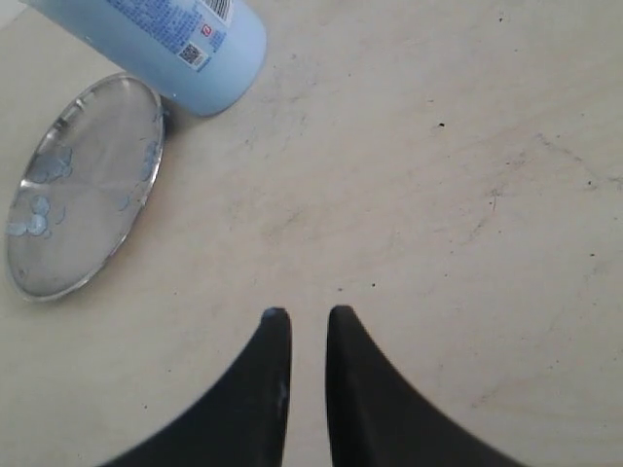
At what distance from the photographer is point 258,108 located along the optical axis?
0.329m

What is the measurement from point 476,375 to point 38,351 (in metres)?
0.333

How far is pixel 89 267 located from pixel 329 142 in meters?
0.214

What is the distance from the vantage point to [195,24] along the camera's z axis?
0.968 ft

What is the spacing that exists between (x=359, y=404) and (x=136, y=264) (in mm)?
297

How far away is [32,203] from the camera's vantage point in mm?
437

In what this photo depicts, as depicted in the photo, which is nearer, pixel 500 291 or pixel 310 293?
pixel 500 291

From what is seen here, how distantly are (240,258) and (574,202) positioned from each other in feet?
0.583

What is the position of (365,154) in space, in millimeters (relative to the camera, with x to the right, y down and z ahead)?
(30, -33, 264)

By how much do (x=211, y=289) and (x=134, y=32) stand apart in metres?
0.157

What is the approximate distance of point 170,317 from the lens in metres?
0.304

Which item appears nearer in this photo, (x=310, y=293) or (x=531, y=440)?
(x=531, y=440)

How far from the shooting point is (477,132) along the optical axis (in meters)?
0.230

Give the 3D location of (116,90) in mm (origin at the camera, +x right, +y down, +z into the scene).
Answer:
(-171, -108, 425)

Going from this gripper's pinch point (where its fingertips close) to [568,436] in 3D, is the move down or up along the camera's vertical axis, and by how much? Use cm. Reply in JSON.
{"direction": "down", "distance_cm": 4.6}

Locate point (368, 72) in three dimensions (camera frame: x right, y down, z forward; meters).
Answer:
(0.034, -0.083, 0.283)

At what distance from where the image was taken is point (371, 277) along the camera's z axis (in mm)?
235

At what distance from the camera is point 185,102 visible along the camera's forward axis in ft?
1.113

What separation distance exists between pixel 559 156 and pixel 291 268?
0.141 m

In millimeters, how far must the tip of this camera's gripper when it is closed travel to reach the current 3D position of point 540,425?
110

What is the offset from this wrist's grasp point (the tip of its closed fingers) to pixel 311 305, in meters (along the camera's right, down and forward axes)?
(0.001, 0.016, 0.129)

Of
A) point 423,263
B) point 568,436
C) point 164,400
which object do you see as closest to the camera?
point 568,436

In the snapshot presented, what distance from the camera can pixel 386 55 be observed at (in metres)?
0.280

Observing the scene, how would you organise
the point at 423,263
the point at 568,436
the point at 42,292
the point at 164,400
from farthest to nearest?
the point at 42,292, the point at 164,400, the point at 423,263, the point at 568,436

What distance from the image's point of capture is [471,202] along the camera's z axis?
220 millimetres

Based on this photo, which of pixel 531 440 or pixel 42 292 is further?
pixel 42 292

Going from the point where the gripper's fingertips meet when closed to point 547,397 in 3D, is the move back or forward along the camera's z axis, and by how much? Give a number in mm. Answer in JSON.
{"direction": "forward", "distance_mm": 57}
